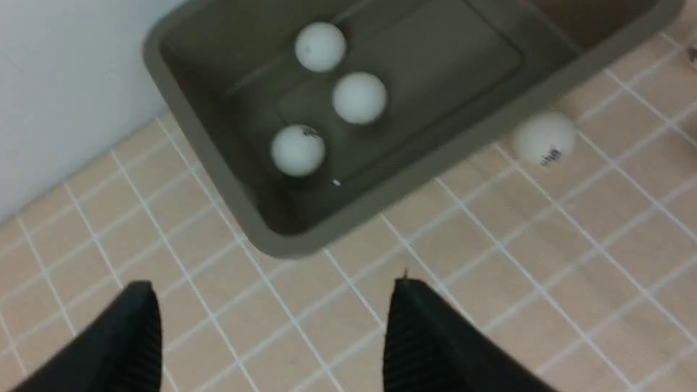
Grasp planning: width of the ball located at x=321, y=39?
It's about 1.5 inches across.
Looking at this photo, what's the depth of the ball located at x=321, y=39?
Its depth is about 20.1 inches.
